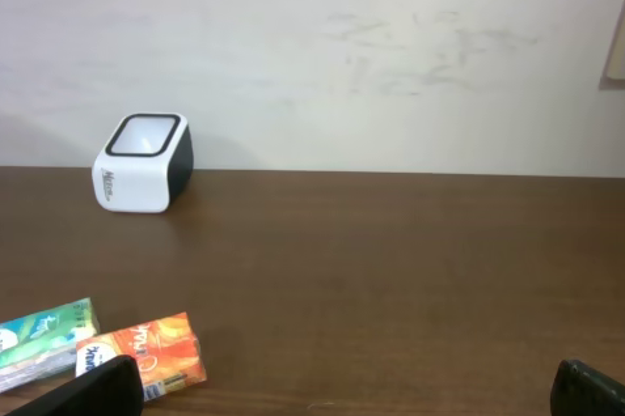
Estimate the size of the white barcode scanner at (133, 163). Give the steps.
Real size ~ 12.0 cm
Edges: (94, 163), (193, 163)
Size in the image = 193 - 94 = 99 px
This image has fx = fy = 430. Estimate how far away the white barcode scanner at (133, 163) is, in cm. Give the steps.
Depth = focal length * real size / size in the image = 430 * 12.0 / 99 = 52.1 cm
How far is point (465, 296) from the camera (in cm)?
38.4
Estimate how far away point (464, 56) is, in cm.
55.0
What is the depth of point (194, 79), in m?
0.572
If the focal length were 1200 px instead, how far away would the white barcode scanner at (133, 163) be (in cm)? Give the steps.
Depth = focal length * real size / size in the image = 1200 * 12.0 / 99 = 145.5 cm
